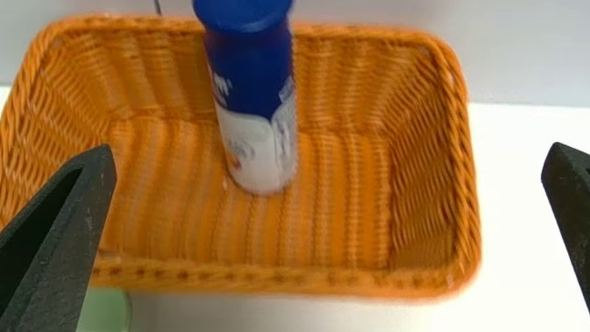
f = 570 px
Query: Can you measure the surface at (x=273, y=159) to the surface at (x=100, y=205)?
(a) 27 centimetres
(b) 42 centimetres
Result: (a) 27 centimetres
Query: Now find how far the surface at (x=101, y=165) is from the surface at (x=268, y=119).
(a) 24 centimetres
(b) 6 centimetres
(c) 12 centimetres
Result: (a) 24 centimetres
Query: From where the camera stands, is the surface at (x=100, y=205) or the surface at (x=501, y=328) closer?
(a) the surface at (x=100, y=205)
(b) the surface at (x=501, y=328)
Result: (a) the surface at (x=100, y=205)
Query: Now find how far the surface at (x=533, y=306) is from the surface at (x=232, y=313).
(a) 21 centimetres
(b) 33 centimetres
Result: (a) 21 centimetres
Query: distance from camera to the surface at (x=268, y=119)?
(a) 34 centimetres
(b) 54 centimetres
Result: (a) 34 centimetres
